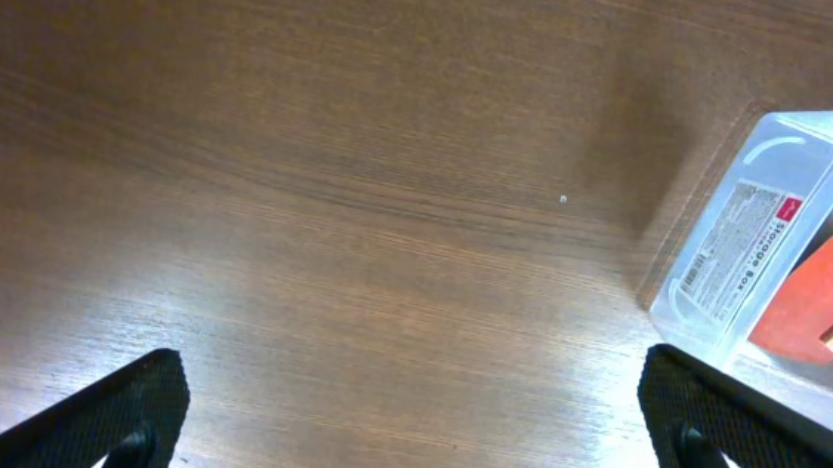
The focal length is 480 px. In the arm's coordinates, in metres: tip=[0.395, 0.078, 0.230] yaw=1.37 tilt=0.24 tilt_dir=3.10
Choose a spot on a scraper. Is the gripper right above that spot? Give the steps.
Scraper: pixel (818, 291)
Spot straight below the gripper: (429, 176)
Gap right in the picture ~ 0.267 m
Gap up in the picture ~ -0.071 m
Picture right, in the arm's axes = (cos(yaw), sin(yaw)) = (cos(1.37), sin(1.37)) = (0.199, 0.980)
Picture up, in the arm's axes = (-sin(yaw), cos(yaw)) = (-0.980, 0.199)
Move = gap right * picture right + gap up * picture up = 0.267 * (0.199, 0.980) + (-0.071) * (-0.980, 0.199) = (0.123, 0.248) m
Goal = tip + move = (0.395, 0.078) + (0.123, 0.248) = (0.518, 0.326) m
Distance to move = sqrt(0.123**2 + 0.248**2) = 0.277 m
Lined up (within 0.02 m)? 0.277 >= 0.02, so no
